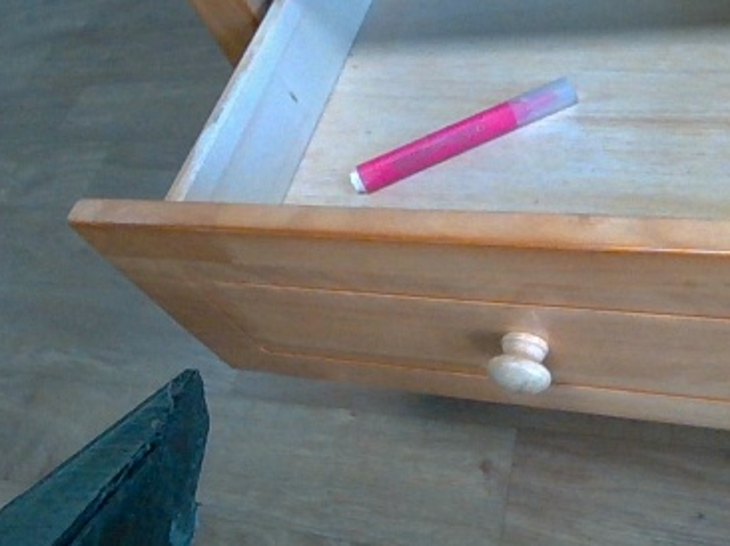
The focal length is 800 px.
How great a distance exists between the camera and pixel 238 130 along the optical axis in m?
0.415

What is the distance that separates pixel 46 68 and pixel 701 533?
111.7 centimetres

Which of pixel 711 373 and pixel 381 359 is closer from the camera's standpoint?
pixel 711 373

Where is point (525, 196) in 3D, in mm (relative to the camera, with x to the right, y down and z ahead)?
(83, -40, 401)

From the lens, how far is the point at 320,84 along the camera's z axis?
1.587 ft

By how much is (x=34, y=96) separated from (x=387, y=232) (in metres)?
1.086

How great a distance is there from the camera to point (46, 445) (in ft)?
2.768

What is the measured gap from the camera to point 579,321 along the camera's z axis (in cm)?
29.0

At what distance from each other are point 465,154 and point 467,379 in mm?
130

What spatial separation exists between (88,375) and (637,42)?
0.669 meters

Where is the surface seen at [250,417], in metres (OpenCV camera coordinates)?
(-0.104, 0.133, 0.762)

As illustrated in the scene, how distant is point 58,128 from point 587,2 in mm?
884

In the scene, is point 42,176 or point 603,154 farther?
point 42,176

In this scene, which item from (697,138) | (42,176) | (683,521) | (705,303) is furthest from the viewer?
(42,176)

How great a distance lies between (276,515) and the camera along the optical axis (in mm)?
698

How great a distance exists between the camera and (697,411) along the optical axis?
0.329 meters

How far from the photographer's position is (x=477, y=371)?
35.9 centimetres

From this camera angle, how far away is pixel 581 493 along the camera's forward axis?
0.605 m

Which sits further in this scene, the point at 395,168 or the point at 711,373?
the point at 395,168

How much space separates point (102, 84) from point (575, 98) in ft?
2.980

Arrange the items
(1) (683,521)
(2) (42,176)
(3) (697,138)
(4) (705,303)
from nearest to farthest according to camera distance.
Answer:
(4) (705,303) → (3) (697,138) → (1) (683,521) → (2) (42,176)

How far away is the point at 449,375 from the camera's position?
374 mm

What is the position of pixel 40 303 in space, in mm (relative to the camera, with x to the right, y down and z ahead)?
(-369, 34, 960)
